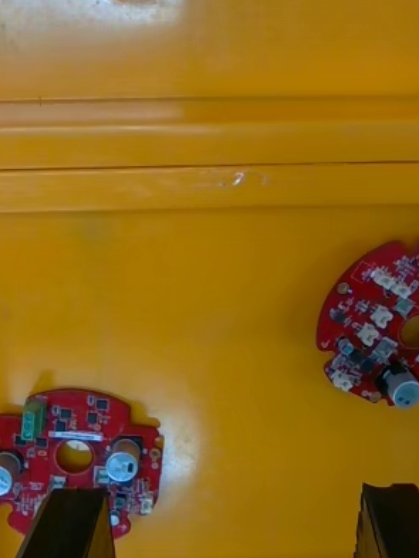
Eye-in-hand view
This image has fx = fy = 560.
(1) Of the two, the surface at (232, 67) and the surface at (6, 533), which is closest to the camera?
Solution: The surface at (232, 67), I think.
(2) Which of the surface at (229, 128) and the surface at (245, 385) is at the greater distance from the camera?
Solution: The surface at (245, 385) lies farther out.
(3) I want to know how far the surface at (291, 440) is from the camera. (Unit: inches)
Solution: Around 12.1 inches.
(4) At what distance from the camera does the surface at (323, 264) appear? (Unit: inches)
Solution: It's 10.6 inches away.
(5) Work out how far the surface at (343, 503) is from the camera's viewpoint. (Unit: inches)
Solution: The surface at (343, 503) sits about 12.8 inches away.
